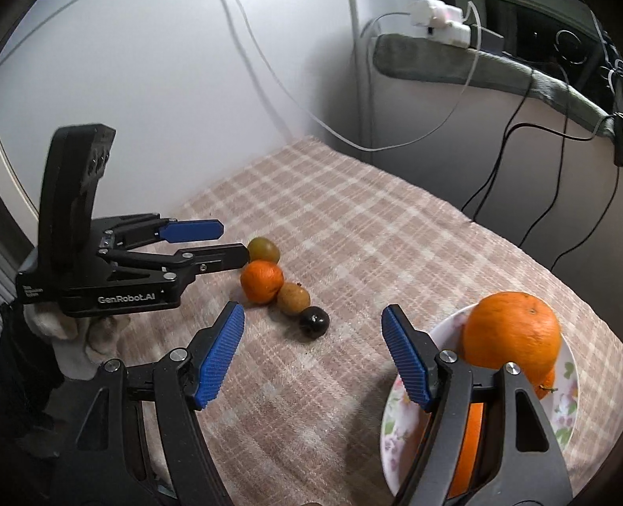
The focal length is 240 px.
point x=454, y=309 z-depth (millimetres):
186
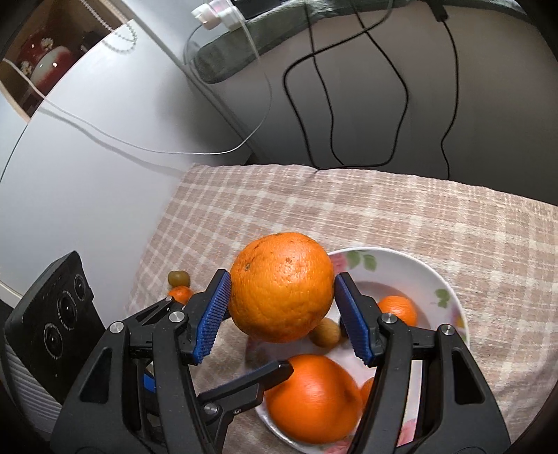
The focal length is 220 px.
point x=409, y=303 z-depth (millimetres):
122
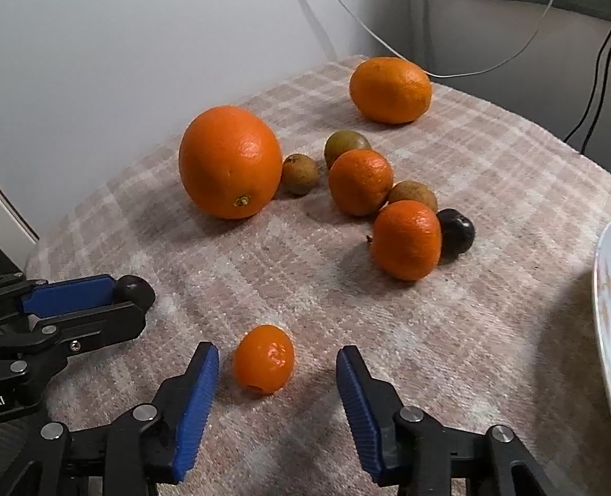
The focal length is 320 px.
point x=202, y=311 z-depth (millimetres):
152
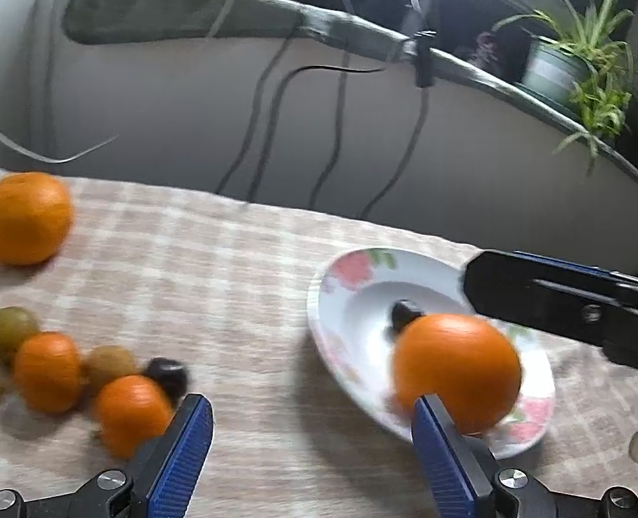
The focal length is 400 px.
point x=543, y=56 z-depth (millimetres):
521
